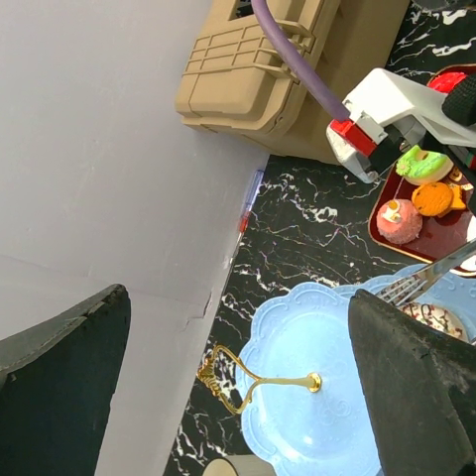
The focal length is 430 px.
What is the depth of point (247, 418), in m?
0.36
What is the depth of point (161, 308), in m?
0.76
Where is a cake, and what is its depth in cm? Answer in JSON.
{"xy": [399, 218], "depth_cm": 51.4}
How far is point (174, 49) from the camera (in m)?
0.69
